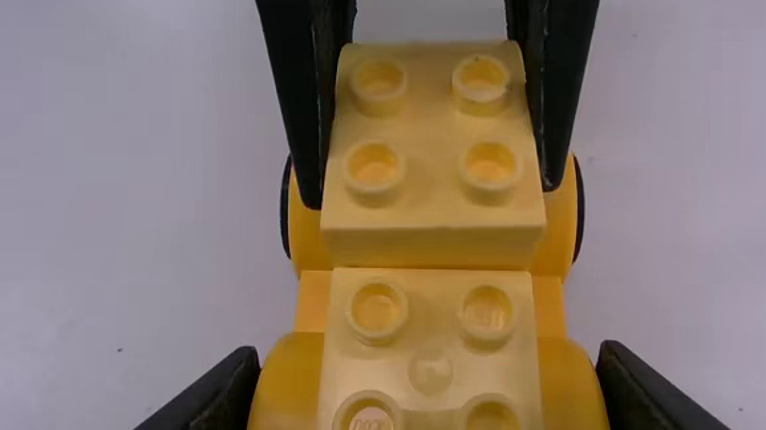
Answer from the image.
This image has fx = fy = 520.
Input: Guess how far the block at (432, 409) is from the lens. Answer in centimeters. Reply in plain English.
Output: About 7.2 cm.
